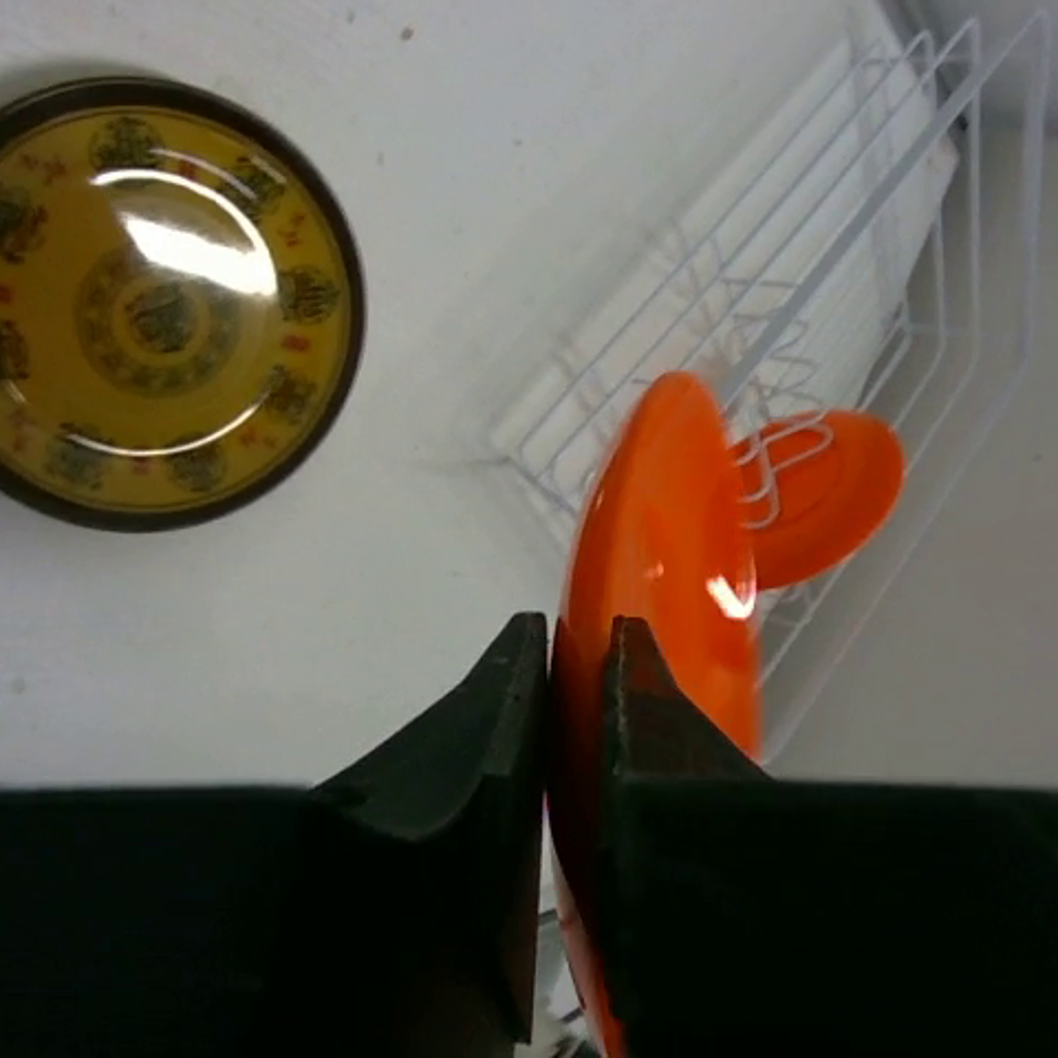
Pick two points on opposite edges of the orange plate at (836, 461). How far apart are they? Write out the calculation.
True span ≈ 9.2 cm
Edges: (807, 415), (839, 559)
Apparent span = √((839 - 807)² + (559 - 415)²) = 148 px
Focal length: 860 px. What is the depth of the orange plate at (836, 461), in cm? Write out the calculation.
Distance from the camera = focal length · true span / apparent span = 860 · 9.2 / 148 = 53.5 cm
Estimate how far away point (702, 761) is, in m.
0.085
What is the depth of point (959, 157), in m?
0.729
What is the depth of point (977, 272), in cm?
77.8
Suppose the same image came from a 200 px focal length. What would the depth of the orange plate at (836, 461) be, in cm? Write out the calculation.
Distance from the camera = focal length · true span / apparent span = 200 · 9.2 / 148 = 12.4 cm
